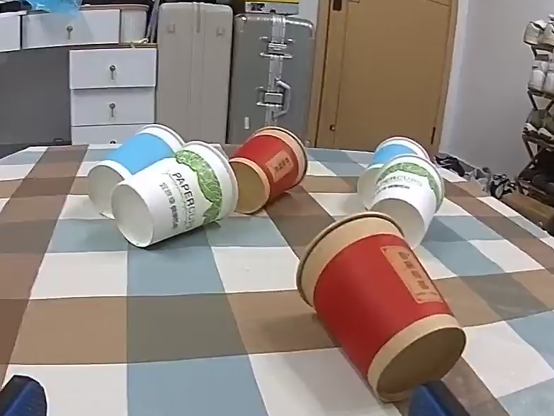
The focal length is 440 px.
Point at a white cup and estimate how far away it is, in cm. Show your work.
Position in the image: (184, 191)
Edge pixels: (115, 223), (231, 169)
Size in the image = √((231 - 115)² + (223 - 169)²) = 128 px
Real size ≈ 10.5 cm
Distance = focal length × real size / size in the image = 440 × 10.5 / 128 = 36.1 cm
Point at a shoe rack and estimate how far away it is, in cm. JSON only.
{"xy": [534, 143], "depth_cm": 164.6}
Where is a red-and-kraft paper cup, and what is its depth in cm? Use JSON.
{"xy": [365, 280], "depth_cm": 20.9}
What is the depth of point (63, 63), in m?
1.910
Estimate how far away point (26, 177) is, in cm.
48.2
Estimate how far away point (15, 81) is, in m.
1.893
